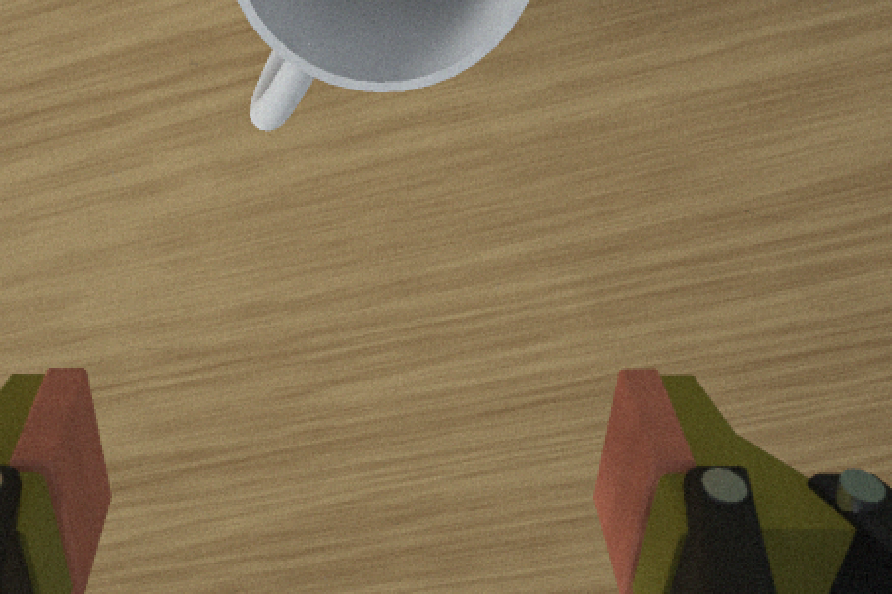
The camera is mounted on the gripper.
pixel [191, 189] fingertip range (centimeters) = 24.5
